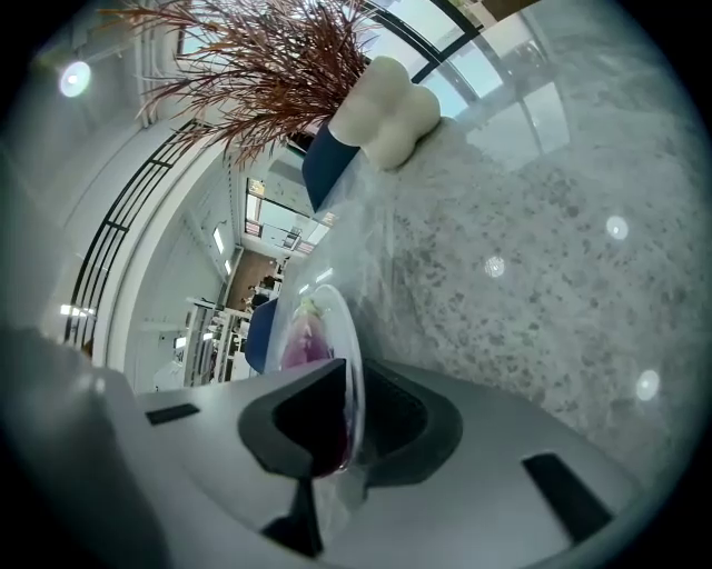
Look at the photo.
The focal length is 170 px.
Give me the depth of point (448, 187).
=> 0.095m.
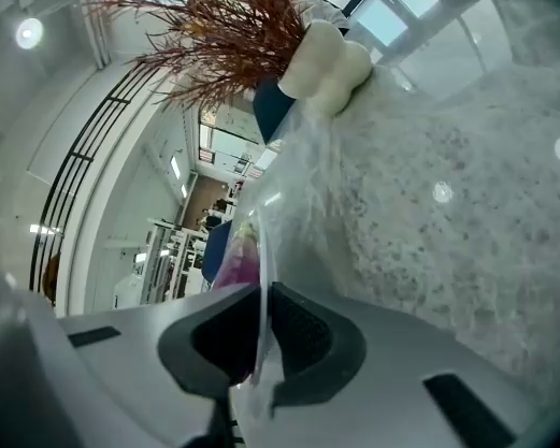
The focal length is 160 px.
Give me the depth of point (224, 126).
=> 3.380m.
